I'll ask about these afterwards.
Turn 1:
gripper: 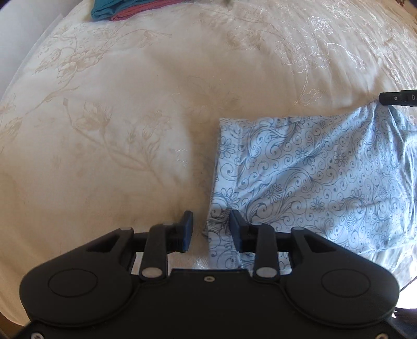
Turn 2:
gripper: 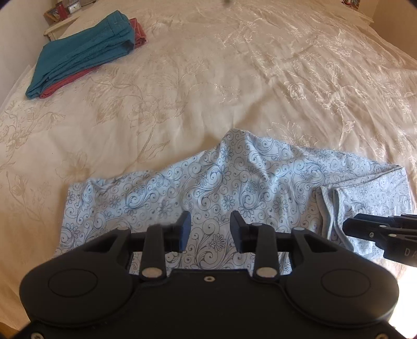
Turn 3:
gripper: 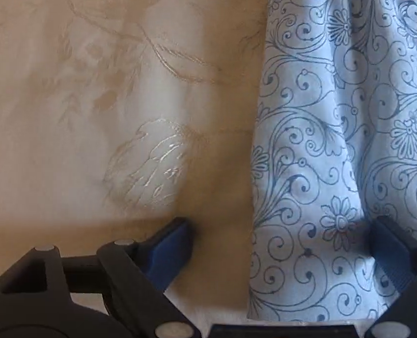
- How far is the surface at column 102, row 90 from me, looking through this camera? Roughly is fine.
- 17 cm
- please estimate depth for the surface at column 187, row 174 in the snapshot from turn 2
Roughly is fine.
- 24 cm
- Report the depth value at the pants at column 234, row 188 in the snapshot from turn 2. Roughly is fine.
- 23 cm
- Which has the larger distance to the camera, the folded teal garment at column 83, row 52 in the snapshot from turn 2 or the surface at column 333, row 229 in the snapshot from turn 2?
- the folded teal garment at column 83, row 52 in the snapshot from turn 2
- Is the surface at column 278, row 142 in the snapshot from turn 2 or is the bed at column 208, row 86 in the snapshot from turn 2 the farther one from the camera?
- the bed at column 208, row 86 in the snapshot from turn 2
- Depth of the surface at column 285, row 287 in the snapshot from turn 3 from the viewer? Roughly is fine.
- 13 cm
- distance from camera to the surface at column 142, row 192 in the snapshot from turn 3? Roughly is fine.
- 15 cm
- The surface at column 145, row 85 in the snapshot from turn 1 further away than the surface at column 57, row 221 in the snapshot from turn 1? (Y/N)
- Y
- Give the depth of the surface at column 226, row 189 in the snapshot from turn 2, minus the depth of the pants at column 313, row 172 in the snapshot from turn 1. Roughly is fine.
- 6 cm
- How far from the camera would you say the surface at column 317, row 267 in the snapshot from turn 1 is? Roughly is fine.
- 6 cm
